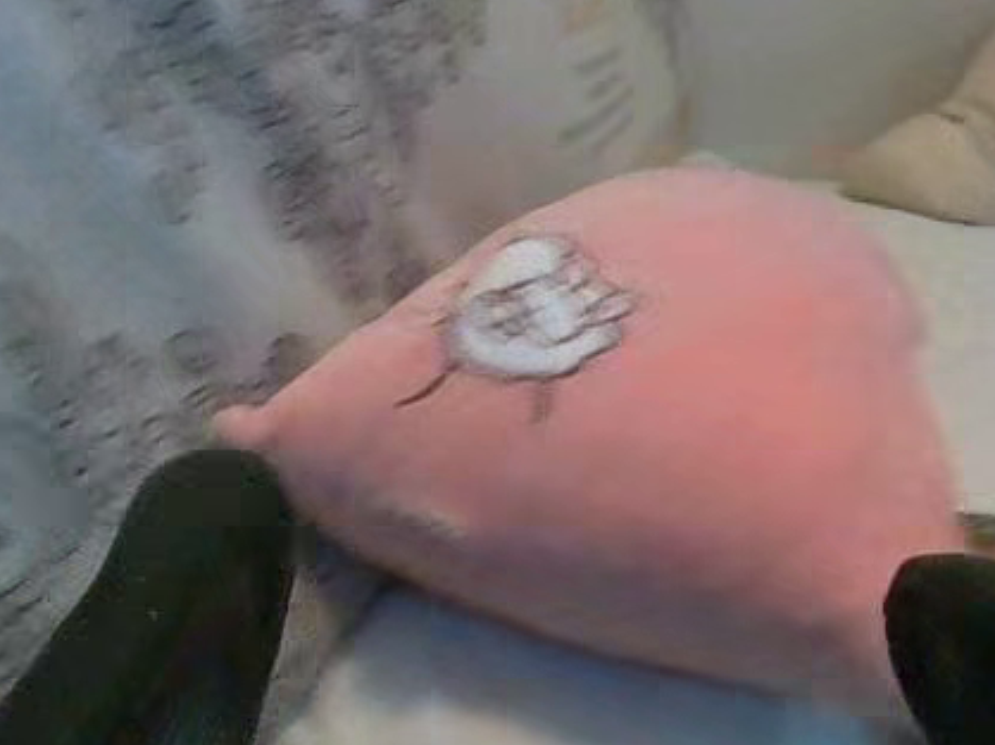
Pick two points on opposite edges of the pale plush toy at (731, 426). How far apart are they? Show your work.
True span ≈ 23.3 cm
Endpoints: (353, 337), (949, 478)
Apparent span = √((949 − 353)² + (478 − 337)²) = 612 px
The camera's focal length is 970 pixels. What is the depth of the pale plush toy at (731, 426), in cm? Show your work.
Depth = focal length × true span ÷ apparent span = 970 × 23.3 ÷ 612 = 36.9 cm
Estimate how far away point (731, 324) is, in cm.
37.7
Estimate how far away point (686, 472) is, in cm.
33.2
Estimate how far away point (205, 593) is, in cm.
7.7
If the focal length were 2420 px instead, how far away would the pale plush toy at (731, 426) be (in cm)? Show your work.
Depth = focal length × true span ÷ apparent span = 2420 × 23.3 ÷ 612 = 92.1 cm
